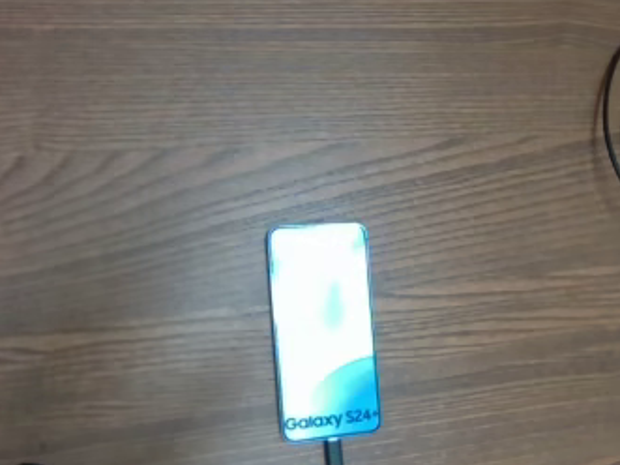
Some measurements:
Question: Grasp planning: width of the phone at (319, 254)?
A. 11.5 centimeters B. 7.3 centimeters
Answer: B

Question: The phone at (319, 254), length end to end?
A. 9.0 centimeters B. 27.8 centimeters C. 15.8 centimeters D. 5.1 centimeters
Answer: C

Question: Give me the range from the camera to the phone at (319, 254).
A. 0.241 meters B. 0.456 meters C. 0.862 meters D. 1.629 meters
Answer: B

